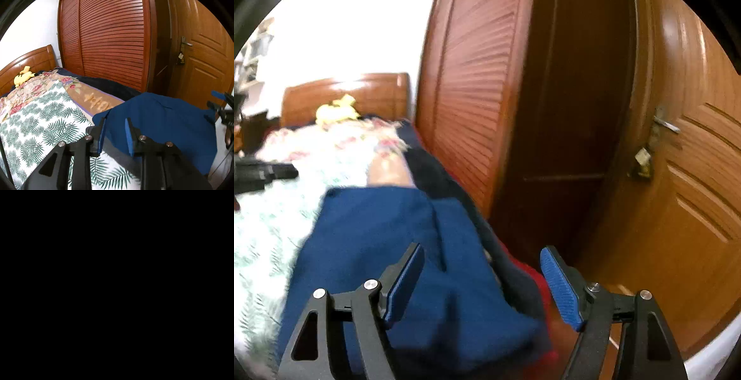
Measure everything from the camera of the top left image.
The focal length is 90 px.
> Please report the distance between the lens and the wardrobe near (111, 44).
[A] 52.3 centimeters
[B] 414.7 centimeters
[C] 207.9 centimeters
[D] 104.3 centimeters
A
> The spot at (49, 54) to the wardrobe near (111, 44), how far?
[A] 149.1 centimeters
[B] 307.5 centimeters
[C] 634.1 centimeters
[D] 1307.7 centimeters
A
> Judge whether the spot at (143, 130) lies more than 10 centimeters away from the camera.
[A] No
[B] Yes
B
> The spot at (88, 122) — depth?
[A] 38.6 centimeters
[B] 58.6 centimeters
A
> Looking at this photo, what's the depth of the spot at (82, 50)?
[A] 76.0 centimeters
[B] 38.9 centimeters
A
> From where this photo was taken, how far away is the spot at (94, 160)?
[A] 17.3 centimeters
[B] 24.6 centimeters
B
